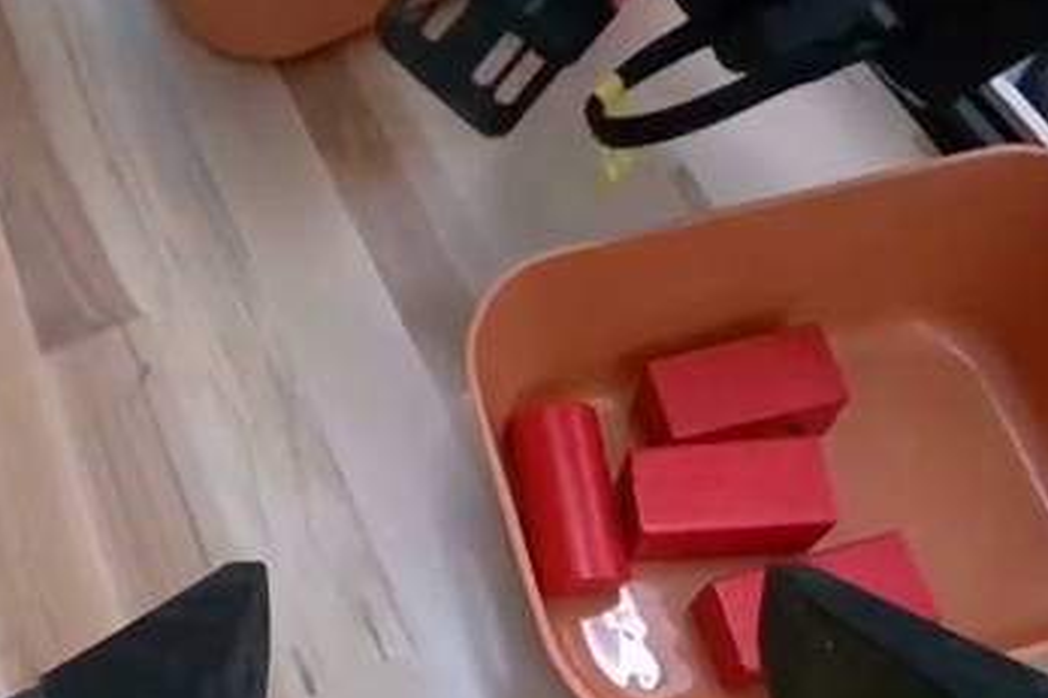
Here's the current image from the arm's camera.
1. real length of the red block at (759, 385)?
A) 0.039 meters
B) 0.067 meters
B) 0.067 meters
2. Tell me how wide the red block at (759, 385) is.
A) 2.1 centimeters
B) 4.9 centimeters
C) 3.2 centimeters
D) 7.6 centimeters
C) 3.2 centimeters
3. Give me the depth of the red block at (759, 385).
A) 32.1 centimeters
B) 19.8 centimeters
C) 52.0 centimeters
A) 32.1 centimeters
